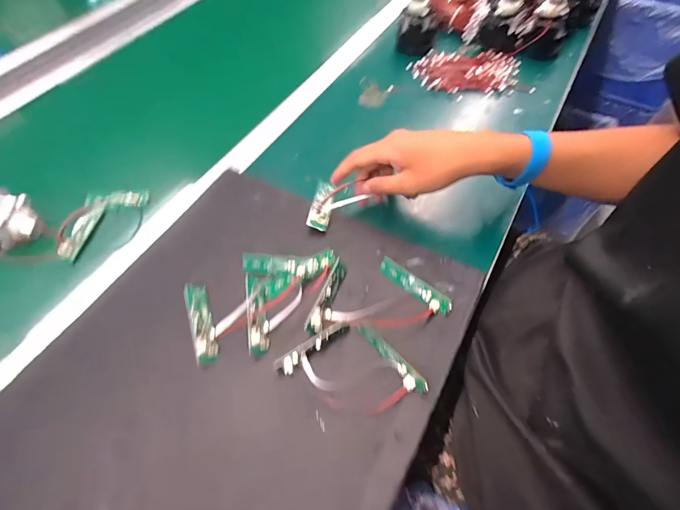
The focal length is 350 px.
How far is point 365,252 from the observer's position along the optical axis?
400mm

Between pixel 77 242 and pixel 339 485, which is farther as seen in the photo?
pixel 77 242

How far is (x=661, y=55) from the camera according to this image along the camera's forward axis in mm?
1014

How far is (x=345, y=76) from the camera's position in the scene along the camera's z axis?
591 mm

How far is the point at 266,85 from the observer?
4.353 feet

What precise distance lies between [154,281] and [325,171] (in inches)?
9.92

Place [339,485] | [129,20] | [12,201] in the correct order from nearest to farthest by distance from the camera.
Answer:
1. [339,485]
2. [12,201]
3. [129,20]

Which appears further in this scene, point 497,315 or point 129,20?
point 129,20

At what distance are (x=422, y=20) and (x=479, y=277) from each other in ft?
1.504

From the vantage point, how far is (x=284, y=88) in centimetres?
143.6

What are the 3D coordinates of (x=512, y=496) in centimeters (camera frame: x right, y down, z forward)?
(17.0, 23.9, 34.9)

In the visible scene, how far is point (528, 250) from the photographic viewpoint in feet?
1.528

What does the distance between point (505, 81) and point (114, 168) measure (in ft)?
3.120

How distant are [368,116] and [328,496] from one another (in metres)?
0.493

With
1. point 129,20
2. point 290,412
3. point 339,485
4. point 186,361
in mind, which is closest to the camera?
point 339,485

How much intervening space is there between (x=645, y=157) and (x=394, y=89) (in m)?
0.352

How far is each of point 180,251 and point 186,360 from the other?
0.126 meters

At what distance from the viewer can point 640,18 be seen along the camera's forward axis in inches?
39.34

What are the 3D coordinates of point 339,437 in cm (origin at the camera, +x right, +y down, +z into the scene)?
(-0.1, 15.9, 30.8)

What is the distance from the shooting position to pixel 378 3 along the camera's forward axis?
63.54 inches

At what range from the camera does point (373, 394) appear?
0.314 meters

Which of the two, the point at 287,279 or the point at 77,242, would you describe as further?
the point at 77,242

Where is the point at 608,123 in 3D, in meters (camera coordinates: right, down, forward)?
(0.923, -0.454, 1.214)
